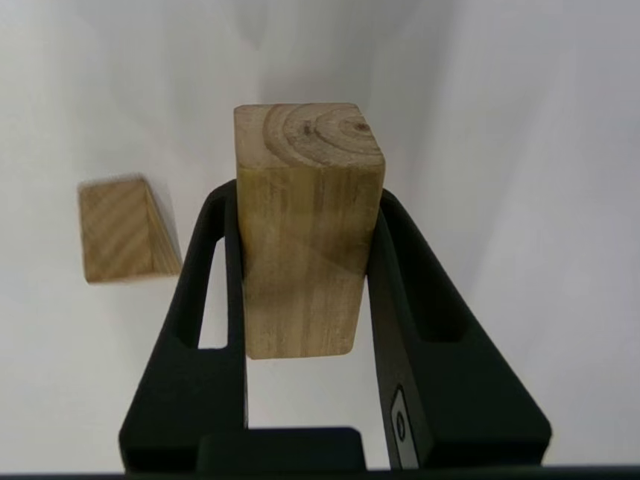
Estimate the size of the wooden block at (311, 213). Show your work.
Actual size ≈ 6.4 cm
Edge pixels: (307, 103), (317, 355)
Apparent size = √((317 - 307)² + (355 - 103)²) = 252 px
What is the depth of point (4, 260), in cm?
19.4
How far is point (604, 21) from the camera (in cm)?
13.8
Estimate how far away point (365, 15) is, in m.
0.137
